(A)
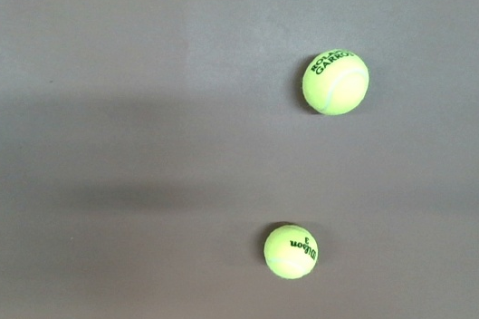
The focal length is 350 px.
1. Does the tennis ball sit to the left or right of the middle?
Right.
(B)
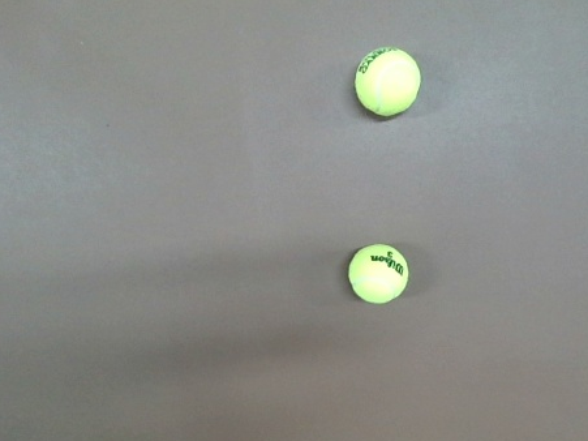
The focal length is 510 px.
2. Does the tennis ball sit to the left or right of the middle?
Right.
